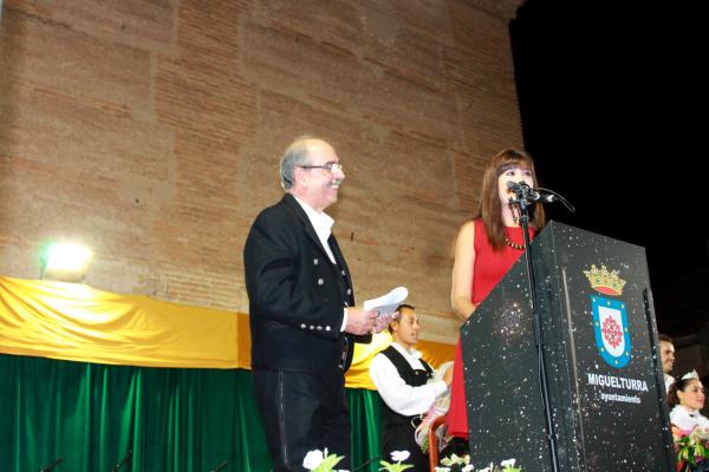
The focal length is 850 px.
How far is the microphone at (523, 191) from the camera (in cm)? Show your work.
Edge pixels: (507, 192), (545, 192)
True span across the view ≈ 13.6 cm
Apparent span = 545 - 507 = 38 px
Distance from the camera = focal length · true span / apparent span = 850 · 13.6 / 38 = 304.2 cm
